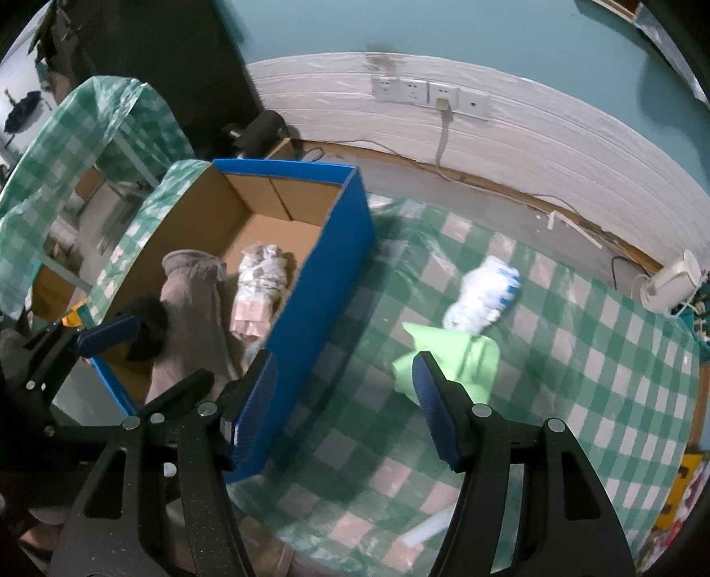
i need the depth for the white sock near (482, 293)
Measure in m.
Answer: Around 0.230 meters.
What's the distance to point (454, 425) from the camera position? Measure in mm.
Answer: Around 69 millimeters.
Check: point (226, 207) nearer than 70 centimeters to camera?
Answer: Yes.
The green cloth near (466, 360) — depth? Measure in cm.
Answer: Around 22.6 centimeters.
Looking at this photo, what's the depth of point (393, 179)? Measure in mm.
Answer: Around 861 millimeters.
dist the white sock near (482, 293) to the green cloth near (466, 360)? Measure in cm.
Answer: Around 6.3 centimeters.
